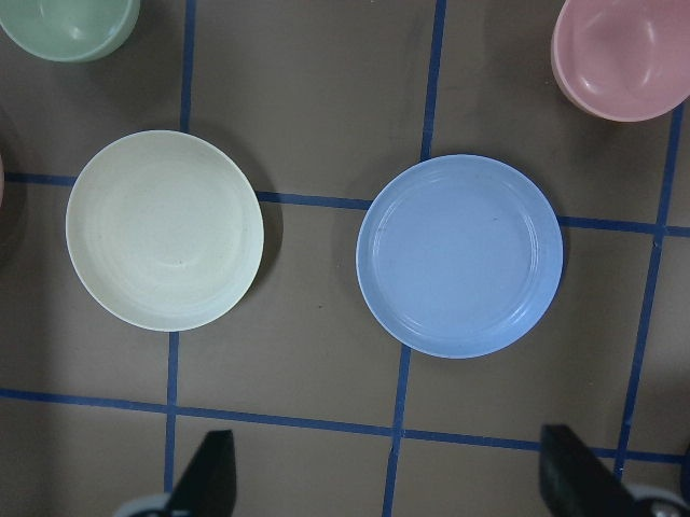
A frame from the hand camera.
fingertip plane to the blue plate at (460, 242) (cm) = 35.3
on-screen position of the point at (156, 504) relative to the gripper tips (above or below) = below
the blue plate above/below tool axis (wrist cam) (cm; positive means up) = +4.1
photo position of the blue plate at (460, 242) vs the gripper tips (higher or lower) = higher
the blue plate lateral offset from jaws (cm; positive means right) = +10.2
